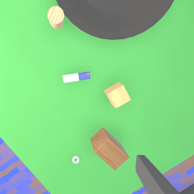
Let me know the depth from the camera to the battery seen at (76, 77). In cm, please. 35.3 cm
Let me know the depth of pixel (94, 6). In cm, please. 34.1 cm
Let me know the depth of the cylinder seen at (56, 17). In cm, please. 27.6 cm
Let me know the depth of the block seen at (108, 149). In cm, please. 35.1 cm
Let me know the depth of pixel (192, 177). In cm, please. 159.8 cm
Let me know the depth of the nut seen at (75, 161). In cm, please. 40.3 cm
